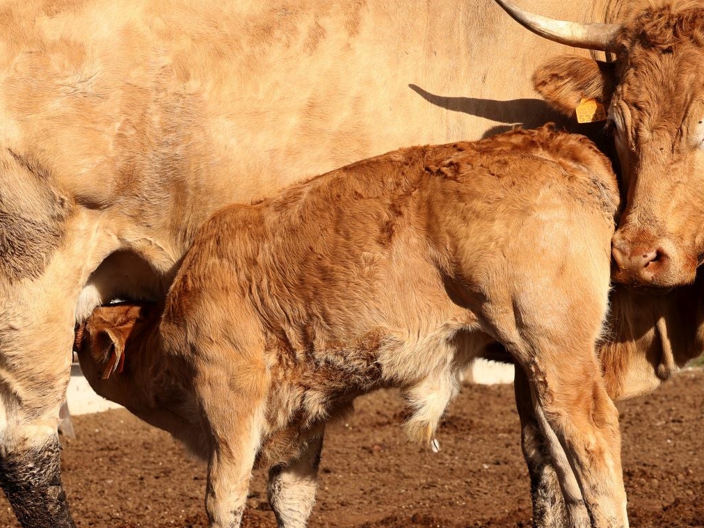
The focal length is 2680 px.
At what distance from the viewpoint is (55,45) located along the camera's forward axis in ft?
35.8

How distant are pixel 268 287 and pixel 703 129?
181 cm

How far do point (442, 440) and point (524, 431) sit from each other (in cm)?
1086

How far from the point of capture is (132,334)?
11.2 meters

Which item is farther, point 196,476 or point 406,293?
point 196,476

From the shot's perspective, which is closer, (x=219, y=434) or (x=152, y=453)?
(x=219, y=434)

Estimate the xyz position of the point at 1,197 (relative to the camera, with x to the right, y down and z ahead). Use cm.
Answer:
(-141, -27, 1080)

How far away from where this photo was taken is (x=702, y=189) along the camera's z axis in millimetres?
10550

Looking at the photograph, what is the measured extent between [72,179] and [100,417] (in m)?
14.7

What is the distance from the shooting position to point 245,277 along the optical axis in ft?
34.1

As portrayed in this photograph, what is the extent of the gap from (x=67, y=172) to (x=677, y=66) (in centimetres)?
246

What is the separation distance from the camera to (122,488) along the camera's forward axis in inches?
755

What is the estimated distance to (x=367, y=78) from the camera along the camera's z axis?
11.3 metres

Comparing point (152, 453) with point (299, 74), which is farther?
point (152, 453)

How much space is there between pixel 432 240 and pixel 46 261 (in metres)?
1.85

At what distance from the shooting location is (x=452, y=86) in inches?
451

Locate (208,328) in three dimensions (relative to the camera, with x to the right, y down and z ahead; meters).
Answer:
(-0.55, 0.25, 10.32)

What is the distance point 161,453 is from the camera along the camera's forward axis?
22.0 meters

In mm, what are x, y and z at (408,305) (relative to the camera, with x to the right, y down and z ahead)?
(208, 155, 9944)

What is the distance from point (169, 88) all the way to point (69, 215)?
667 millimetres

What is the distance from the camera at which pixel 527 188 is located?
32.3 ft
